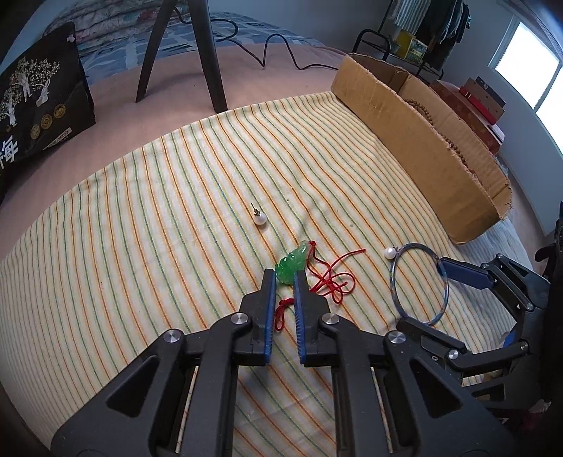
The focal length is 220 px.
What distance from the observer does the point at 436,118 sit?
259 mm

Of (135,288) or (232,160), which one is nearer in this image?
(135,288)

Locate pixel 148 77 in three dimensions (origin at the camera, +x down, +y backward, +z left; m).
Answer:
(-0.180, -0.186, 0.166)

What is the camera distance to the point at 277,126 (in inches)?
7.67

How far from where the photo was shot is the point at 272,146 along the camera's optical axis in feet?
0.58

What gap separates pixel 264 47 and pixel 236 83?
0.680ft

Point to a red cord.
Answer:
(331, 280)

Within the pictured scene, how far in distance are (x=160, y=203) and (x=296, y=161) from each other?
111 millimetres

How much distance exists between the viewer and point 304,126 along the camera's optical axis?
202 mm

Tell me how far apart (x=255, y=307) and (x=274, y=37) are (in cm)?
68.7

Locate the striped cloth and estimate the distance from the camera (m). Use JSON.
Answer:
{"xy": [141, 246], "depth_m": 0.116}

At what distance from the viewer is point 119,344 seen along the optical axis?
8.3cm

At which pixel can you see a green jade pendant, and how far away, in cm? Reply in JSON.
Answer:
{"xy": [290, 267], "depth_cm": 12.8}

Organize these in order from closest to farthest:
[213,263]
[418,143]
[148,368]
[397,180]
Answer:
[148,368] → [213,263] → [418,143] → [397,180]

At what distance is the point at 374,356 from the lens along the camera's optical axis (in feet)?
0.21

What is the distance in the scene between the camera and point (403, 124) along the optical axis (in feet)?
0.57

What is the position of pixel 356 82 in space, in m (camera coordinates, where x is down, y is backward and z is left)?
(-0.162, -0.202, -0.086)

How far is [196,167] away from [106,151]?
0.11 metres

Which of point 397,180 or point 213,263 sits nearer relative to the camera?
point 213,263

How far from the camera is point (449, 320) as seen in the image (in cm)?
12.9
